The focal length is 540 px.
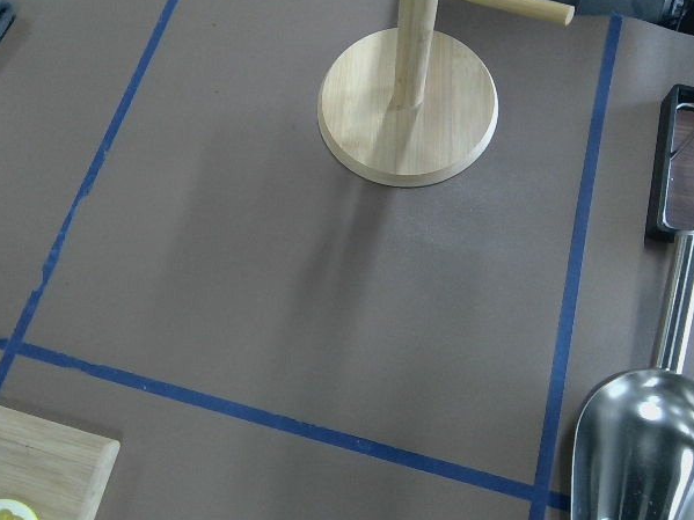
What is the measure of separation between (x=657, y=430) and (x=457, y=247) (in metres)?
0.181

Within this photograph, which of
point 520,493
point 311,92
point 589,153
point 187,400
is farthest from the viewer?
point 311,92

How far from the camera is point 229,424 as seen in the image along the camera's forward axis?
1.262 ft

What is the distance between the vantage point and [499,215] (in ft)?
1.395

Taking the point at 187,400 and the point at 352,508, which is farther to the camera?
the point at 187,400

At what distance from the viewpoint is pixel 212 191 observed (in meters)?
0.444

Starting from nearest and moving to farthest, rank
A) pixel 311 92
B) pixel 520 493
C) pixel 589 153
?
1. pixel 520 493
2. pixel 589 153
3. pixel 311 92

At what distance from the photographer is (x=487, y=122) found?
1.445ft

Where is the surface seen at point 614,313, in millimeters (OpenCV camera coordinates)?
(197, 39, 397)

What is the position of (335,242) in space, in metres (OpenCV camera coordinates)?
(-0.009, -0.014, 0.425)

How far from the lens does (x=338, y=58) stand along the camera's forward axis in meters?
0.465

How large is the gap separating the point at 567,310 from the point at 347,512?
0.702 ft

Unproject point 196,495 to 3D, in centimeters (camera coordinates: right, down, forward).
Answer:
(-10.5, 16.3, 37.1)

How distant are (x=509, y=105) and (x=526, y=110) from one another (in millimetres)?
15

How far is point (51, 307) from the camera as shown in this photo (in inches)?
16.48

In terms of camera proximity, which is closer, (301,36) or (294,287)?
(294,287)

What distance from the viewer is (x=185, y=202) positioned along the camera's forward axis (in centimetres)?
44.2

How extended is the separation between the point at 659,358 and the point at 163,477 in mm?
344

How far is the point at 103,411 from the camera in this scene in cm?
39.1

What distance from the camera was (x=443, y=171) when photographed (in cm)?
43.1

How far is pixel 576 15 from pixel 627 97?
0.303ft

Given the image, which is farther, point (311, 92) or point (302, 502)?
point (311, 92)

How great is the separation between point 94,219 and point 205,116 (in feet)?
0.420
